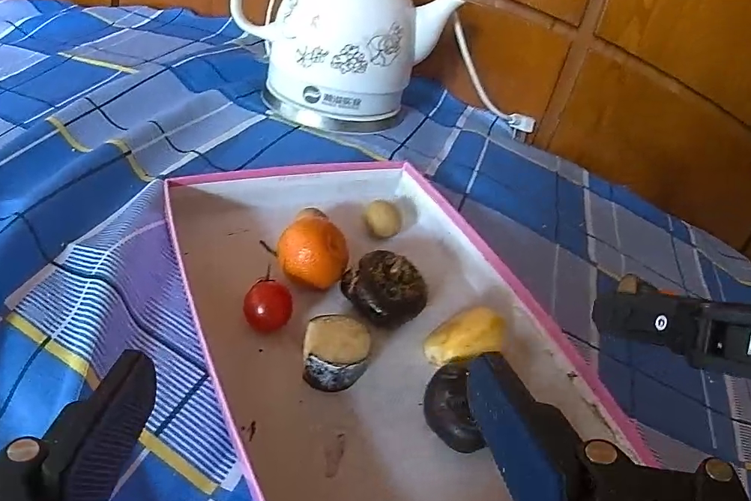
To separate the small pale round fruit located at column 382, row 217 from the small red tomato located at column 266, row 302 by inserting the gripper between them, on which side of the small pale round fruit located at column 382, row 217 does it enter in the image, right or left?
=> left
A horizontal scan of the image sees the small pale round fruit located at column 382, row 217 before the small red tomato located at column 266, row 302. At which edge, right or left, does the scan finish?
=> left
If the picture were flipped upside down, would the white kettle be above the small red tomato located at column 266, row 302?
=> no
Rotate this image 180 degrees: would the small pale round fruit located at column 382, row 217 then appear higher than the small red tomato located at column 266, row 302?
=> no
